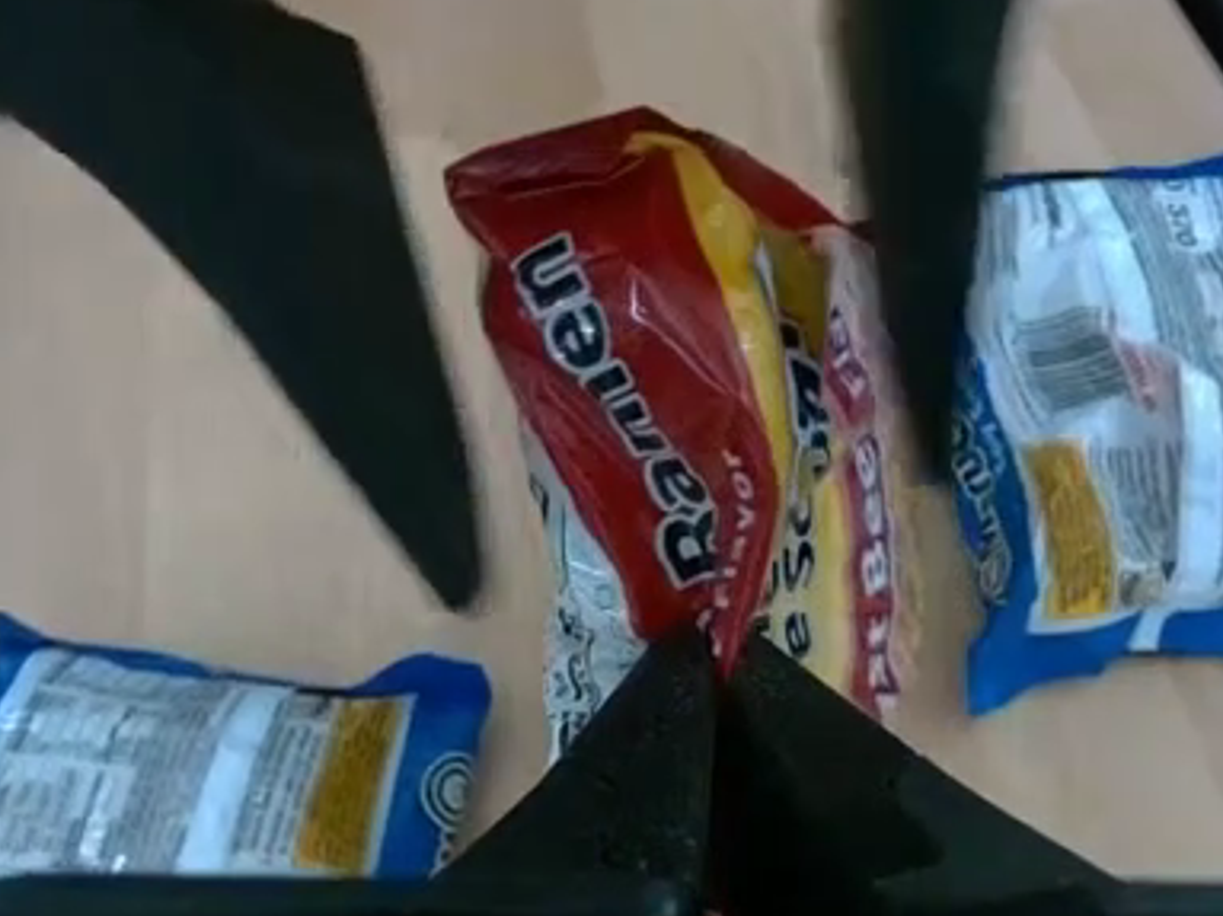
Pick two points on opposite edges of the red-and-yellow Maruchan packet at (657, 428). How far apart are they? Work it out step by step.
Actual size: about 4.3 cm
Edges: (531, 453), (889, 384)
Size in the image = sqrt((889 - 531)^2 + (453 - 384)^2) = 365 px
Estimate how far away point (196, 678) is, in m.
0.23
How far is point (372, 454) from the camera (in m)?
0.12
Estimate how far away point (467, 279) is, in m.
0.30
